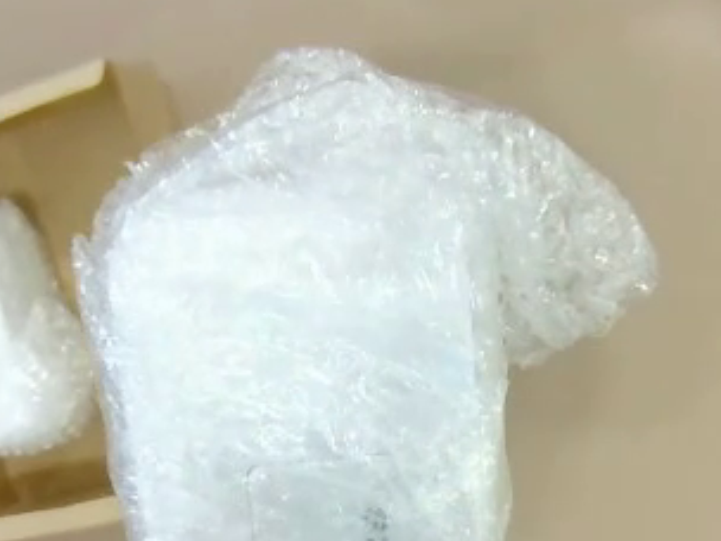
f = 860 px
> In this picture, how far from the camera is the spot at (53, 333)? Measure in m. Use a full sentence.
The spot at (53, 333) is at a depth of 0.484 m.
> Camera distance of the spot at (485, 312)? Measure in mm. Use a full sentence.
From the viewpoint of this photo, the spot at (485, 312) is 105 mm away.
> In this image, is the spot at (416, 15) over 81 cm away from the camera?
no
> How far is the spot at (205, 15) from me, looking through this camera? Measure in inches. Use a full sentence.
The spot at (205, 15) appears at a camera distance of 20.3 in.
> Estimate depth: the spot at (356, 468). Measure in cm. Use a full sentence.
The distance between the lens and the spot at (356, 468) is 10.6 cm.
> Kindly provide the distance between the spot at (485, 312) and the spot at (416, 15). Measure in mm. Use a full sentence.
Measured point to point, the spot at (485, 312) and the spot at (416, 15) are 429 mm apart.
